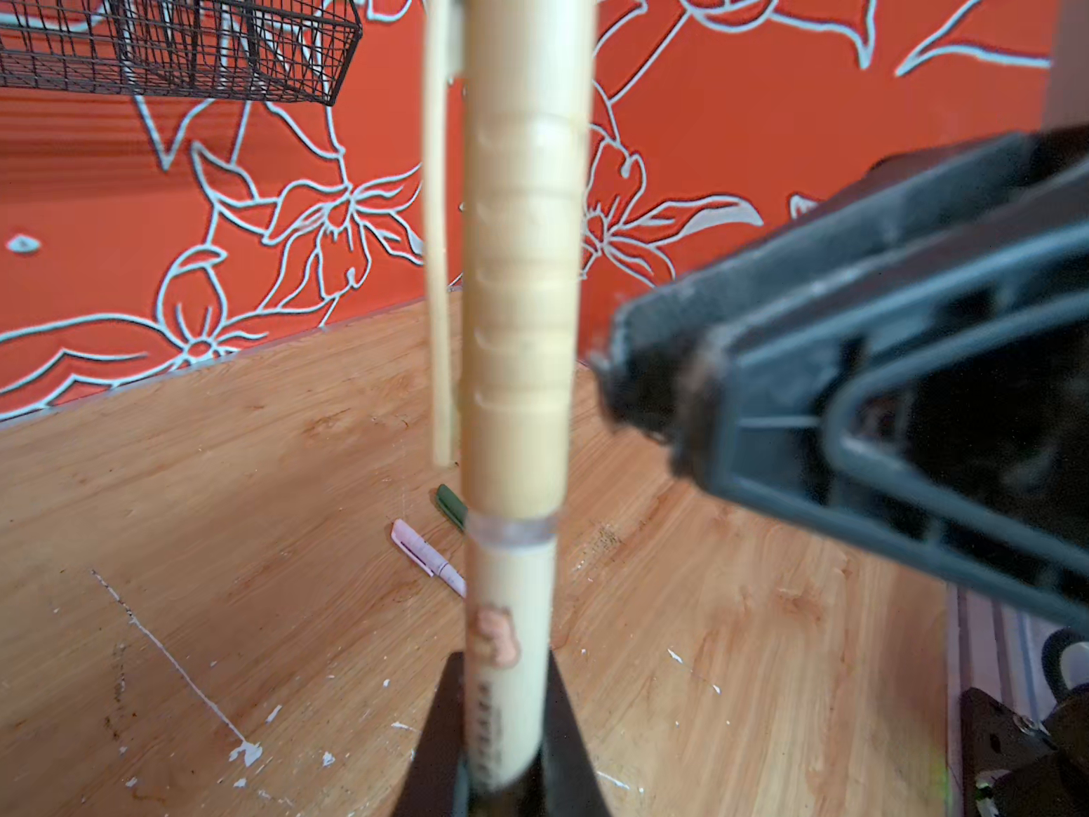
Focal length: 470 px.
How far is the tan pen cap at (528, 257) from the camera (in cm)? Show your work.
True span ~ 1.2 cm
Opposite edges: (465, 254), (580, 261)
Span in pixels = sqrt((580 - 465)**2 + (261 - 254)**2) = 115 px
Depth = focal length * true span / span in pixels = 470 * 1.2 / 115 = 4.9 cm
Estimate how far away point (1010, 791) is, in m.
0.305
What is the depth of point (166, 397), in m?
0.479
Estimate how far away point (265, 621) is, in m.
0.332
